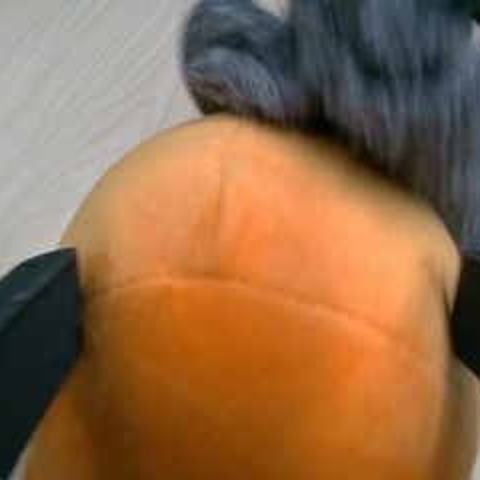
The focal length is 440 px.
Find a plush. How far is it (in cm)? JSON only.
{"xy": [271, 369], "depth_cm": 8.1}
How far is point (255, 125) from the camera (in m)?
0.115
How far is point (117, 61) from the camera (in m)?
0.332
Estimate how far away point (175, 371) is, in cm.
8.3
